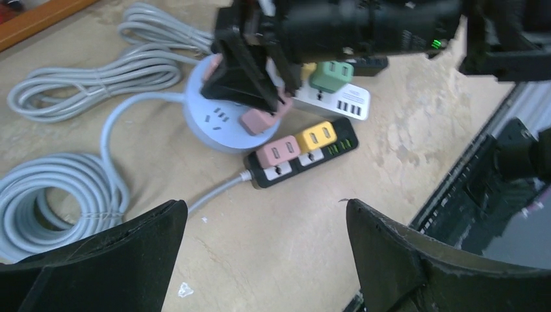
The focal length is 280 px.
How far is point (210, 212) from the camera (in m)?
0.352
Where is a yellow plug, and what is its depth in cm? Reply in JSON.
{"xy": [318, 136], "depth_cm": 33.6}
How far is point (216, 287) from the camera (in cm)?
34.3
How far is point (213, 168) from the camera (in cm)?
36.1
